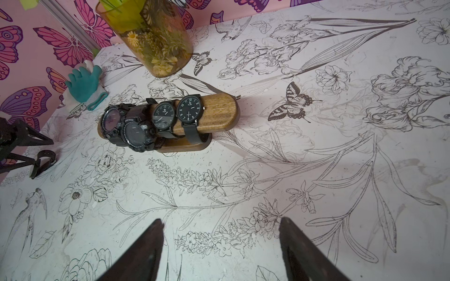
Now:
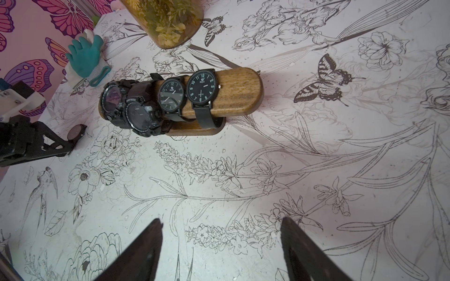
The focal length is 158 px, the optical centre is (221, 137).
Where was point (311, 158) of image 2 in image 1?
[283, 166]
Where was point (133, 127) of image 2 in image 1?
[129, 144]
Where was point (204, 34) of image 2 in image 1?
[193, 66]
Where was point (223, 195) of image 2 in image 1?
[209, 203]
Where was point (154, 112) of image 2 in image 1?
[149, 130]
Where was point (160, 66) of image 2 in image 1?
[154, 92]
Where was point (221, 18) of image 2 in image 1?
[207, 53]
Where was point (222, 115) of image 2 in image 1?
[207, 131]
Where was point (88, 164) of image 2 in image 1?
[80, 183]
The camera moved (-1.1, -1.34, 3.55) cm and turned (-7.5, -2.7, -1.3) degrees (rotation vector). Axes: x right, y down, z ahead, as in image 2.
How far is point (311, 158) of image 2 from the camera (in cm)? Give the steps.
Same point in image 1: (283, 166)
Lens distortion: small
With the camera's turn undone = (283, 166) rotated by (7.5, 2.7, 1.3) degrees = (290, 147)
Disparity in x = 290 - 311 = -21 px
Pixels from centre = 290 - 221 = 69 px
Depth = (focal length * move right - pixels from centre * move ahead) / disparity = (158 * (-1.1) - 69 * 3.55) / (-21) = (-173.8 - 244.95) / (-21) = -418.75 / (-21) = 19.9 cm
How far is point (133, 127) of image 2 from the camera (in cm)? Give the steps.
Same point in image 1: (129, 144)
Lens distortion: small
With the camera's turn undone = (129, 144) rotated by (7.5, 2.7, 1.3) degrees = (139, 121)
Disparity in x = 139 - 133 = 6 px, too small to triangulate
Depth ~ 21.4 cm
